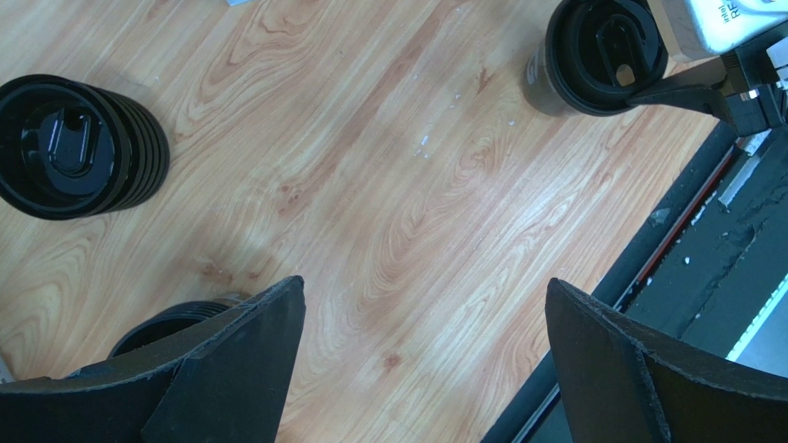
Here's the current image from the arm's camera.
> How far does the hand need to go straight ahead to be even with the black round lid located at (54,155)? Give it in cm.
Approx. 14.6 centimeters.
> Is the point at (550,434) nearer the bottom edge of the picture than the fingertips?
Yes.
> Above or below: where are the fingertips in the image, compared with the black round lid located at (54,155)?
Below.
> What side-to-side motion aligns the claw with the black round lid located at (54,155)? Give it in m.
Left 0.249 meters.
